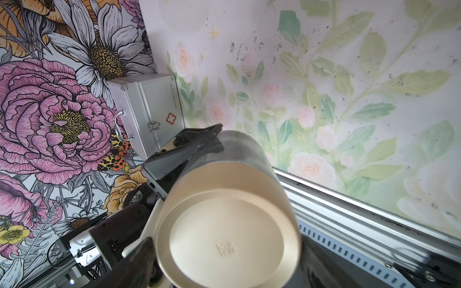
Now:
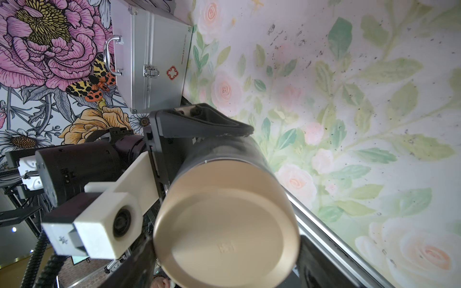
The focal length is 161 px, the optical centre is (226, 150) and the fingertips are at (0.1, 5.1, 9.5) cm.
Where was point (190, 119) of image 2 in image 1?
[171, 151]
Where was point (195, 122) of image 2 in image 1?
[176, 150]
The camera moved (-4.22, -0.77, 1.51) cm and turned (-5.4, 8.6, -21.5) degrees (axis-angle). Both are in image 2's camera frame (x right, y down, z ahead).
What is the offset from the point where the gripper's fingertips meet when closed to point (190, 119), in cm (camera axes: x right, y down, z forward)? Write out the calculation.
Same point in image 1: (171, 151)
Lens distortion: small
Without the rotation = (171, 151) rotated by (5.4, -8.6, 21.5) degrees = (149, 109)
Shift in x = 149 − 190 = -41 px
Pixels from centre = 149 − 226 = -77 px
Depth = (focal length × move right − pixels from centre × move ahead) / shift = (161 × (-4.22) − (-77) × 1.51) / (-41) = (-679.42 − (-116.27)) / (-41) = -563.15 / (-41) = 13.7 cm
Right of the camera ≈ -3.1 cm
Down from the camera ≈ -2.4 cm
From the fingertips = (right, down, depth) − fingertips = (-3.1, -2.4, 13.7) − (0.1, 5.1, 9.5) = (-3.2, -7.5, 4.2) cm
If I closed now, would that point be between the fingertips? no
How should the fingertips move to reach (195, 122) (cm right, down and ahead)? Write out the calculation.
Same point in image 1: (176, 150)
Lens distortion: small
Without the rotation = (176, 150) rotated by (5.4, -8.6, 21.5) degrees = (155, 110)
Shift in x = 155 − 195 = -40 px
Pixels from centre = 155 − 226 = -71 px
Depth = (focal length × move right − pixels from centre × move ahead) / shift = (161 × (-4.22) − (-71) × 1.51) / (-40) = (-679.42 − (-107.21)) / (-40) = -572.21 / (-40) = 14.3 cm
Right of the camera ≈ -2.7 cm
Down from the camera ≈ -2.3 cm
From the fingertips = (right, down, depth) − fingertips = (-2.7, -2.3, 14.3) − (0.1, 5.1, 9.5) = (-2.8, -7.4, 4.8) cm
If I closed now, would that point be between the fingertips? no
